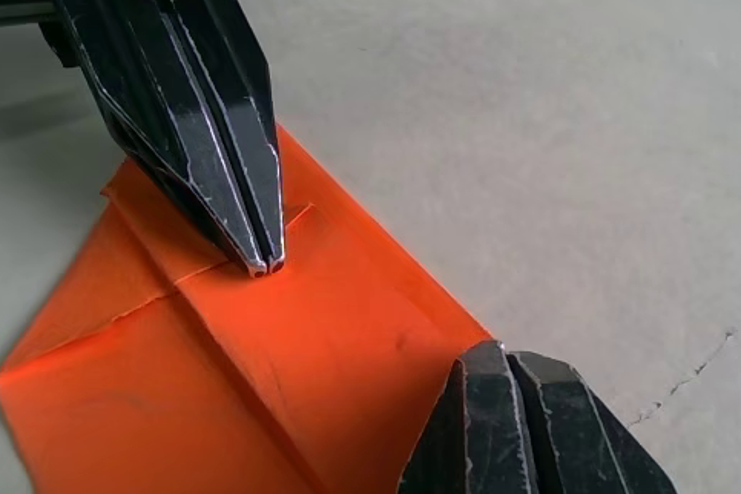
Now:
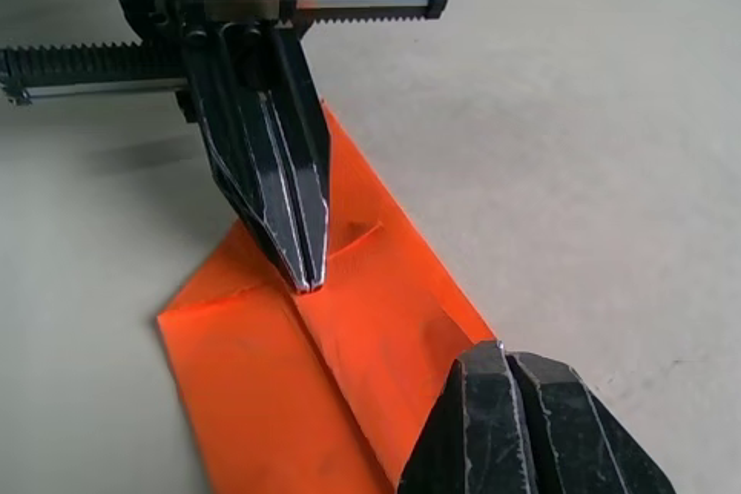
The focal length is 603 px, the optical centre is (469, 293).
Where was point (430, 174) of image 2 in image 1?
[365, 129]
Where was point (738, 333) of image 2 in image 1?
out of view
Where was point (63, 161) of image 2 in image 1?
out of view
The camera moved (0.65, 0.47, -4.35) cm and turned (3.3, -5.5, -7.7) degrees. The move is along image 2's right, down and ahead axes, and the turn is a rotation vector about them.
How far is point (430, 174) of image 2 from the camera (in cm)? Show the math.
In image 1: (365, 129)
Lens distortion: small
With the camera's turn undone = (365, 129) rotated by (-3.3, 5.5, 7.7) degrees = (445, 159)
Parallax in x = 445 - 430 = 15 px
Pixels from centre = 445 - 469 = -24 px
Depth = (focal length * move right - pixels from centre * move ahead) / parallax = (603 * 0.65 - (-24) * (-4.35)) / 15 = (391.95 - 104.4) / 15 = 287.55 / 15 = 19.2 cm
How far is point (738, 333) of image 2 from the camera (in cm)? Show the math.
In image 1: out of view, so can't triangulate
Depth by eye ~ 16.0 cm
